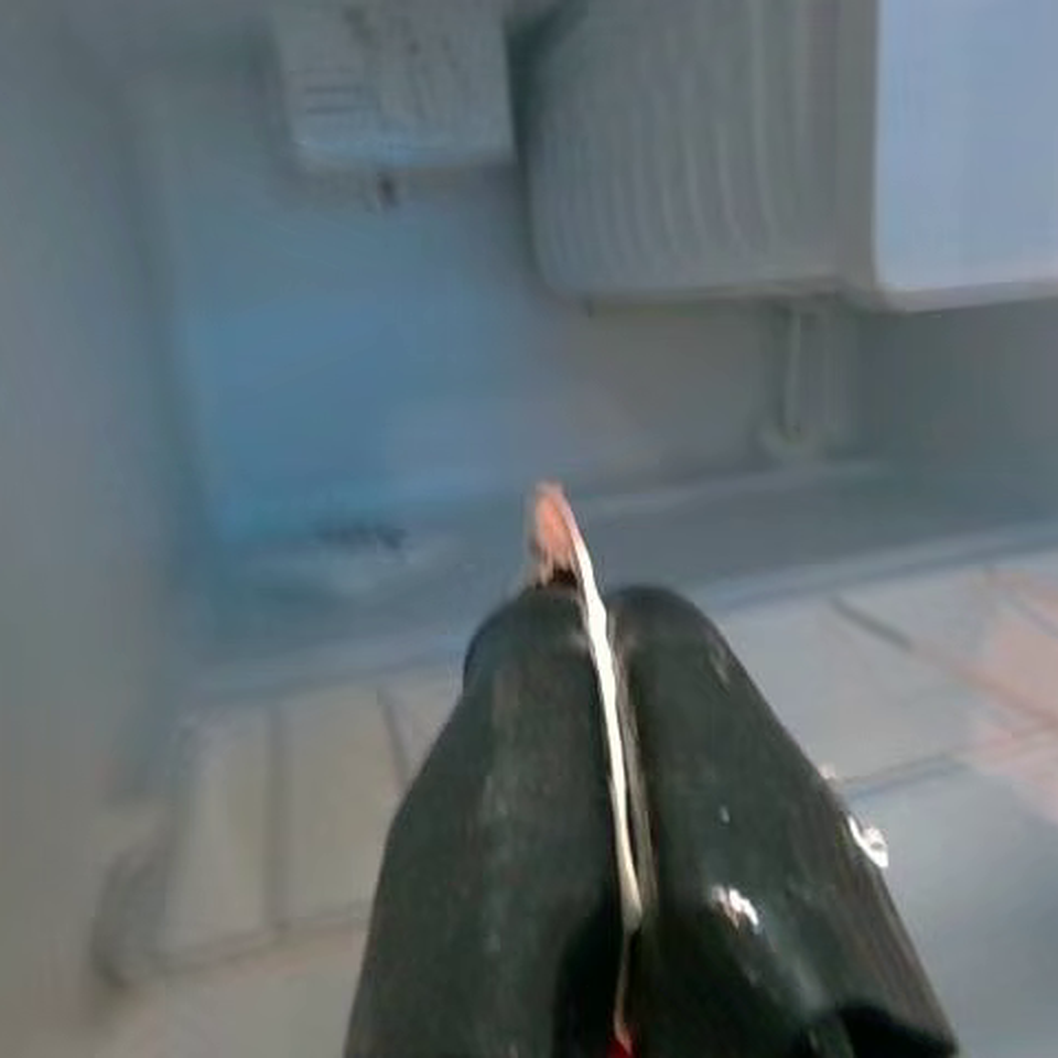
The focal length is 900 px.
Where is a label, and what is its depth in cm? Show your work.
Pixel: (389, 87)
Endpoints: (285, 92), (507, 77)
Span in pixels = √((507 − 285)² + (92 − 77)²) = 223 px
Real span ≈ 7.8 cm
Distance from the camera = focal length × real span ÷ span in pixels = 900 × 7.8 ÷ 223 = 31.5 cm
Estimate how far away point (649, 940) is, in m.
0.06
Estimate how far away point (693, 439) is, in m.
0.42
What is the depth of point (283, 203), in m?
0.36
